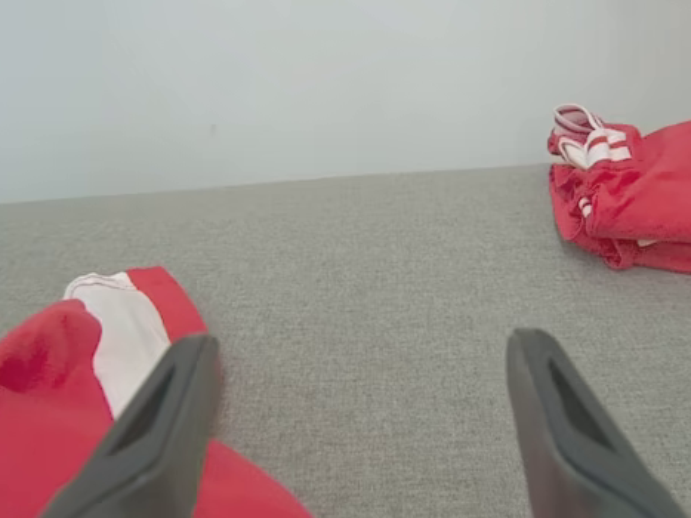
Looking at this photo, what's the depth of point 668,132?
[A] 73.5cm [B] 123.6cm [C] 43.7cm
[C]
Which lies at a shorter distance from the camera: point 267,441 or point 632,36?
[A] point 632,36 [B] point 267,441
[B]
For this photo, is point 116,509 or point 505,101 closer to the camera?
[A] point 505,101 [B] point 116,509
[B]
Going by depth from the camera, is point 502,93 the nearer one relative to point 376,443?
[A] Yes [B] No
[B]
